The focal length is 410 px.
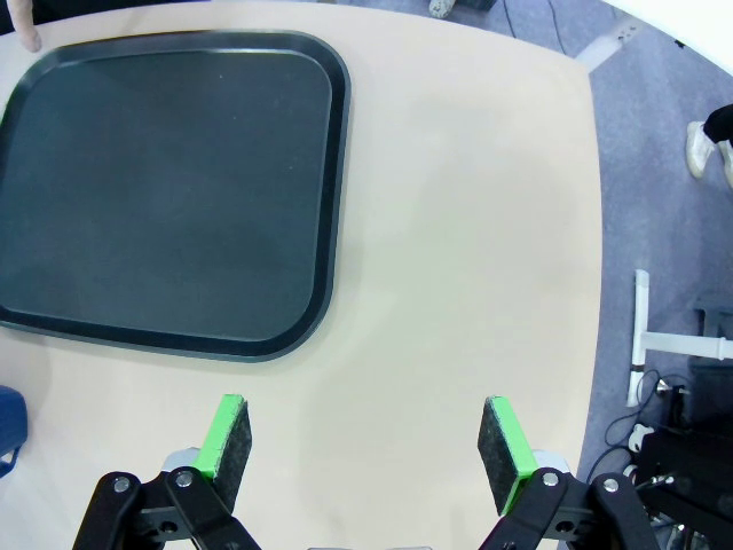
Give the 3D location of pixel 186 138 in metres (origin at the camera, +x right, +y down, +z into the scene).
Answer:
(-0.145, -0.119, 0.297)

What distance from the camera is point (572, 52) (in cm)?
130.2

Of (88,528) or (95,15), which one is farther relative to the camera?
(95,15)

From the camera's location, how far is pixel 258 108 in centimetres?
30.4

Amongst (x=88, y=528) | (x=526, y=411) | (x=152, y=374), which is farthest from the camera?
(x=526, y=411)

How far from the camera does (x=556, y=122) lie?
0.34 m

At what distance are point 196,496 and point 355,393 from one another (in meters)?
0.23

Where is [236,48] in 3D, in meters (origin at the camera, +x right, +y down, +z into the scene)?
(-0.112, -0.204, 0.303)

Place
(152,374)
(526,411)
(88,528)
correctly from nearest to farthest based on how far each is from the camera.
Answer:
(88,528), (152,374), (526,411)

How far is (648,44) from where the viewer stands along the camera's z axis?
4.477ft

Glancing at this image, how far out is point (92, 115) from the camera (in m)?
0.29

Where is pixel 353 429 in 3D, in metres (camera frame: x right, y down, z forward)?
(-0.011, 0.110, 0.306)

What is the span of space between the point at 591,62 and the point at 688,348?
3.005 feet

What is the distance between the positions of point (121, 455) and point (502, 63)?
483 mm

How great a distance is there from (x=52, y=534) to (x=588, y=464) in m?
1.52

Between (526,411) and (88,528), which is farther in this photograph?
(526,411)

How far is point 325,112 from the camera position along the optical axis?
310 millimetres

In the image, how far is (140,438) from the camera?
0.28m

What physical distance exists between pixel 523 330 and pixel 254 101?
0.949 feet

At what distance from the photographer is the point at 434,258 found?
1.047ft

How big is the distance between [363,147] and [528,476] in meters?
0.28

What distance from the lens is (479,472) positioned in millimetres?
316

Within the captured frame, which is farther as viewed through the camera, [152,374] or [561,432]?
[561,432]
